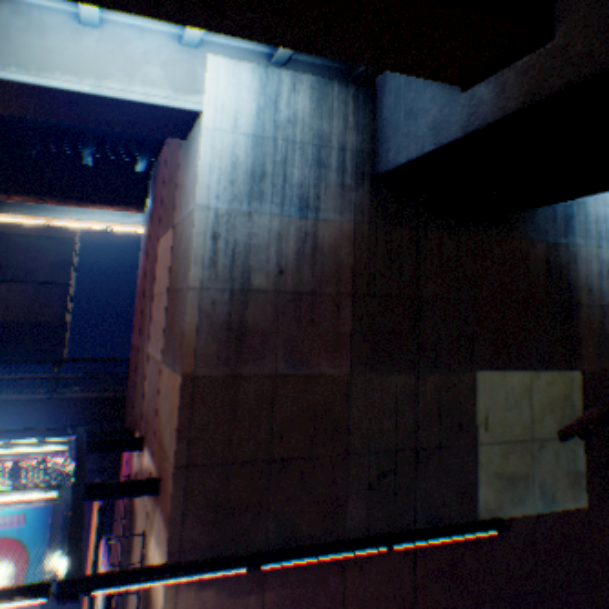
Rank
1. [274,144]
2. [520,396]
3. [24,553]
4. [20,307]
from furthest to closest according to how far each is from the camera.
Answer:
1. [20,307]
2. [24,553]
3. [520,396]
4. [274,144]

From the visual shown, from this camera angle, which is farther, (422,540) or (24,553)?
(24,553)

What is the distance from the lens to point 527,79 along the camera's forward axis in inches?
295

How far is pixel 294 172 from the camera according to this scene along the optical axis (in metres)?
11.5

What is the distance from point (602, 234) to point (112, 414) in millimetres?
17008

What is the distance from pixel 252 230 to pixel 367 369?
3.59m

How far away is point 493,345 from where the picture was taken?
13.0 metres

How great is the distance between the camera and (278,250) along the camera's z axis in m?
11.4

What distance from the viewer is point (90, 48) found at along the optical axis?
10225mm

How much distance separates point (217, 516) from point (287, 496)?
4.11 feet

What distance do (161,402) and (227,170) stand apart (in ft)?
17.1

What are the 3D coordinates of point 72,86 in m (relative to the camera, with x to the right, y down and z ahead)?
(-4.09, -3.86, 10.15)

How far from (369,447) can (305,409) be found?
155cm

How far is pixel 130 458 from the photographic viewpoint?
18.7m

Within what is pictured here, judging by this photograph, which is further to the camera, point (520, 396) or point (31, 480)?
point (31, 480)

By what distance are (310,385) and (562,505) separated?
6.67 m

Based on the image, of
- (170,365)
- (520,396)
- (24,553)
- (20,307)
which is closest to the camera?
(170,365)

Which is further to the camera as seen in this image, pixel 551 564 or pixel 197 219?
pixel 551 564

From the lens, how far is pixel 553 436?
533 inches

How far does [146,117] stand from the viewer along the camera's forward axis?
37.5 feet

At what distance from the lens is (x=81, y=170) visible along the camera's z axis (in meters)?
20.7

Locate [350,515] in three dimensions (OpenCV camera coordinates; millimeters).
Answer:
(927, 3854, 11871)

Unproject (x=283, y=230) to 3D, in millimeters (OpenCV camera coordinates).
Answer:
(-399, -1489, 11401)
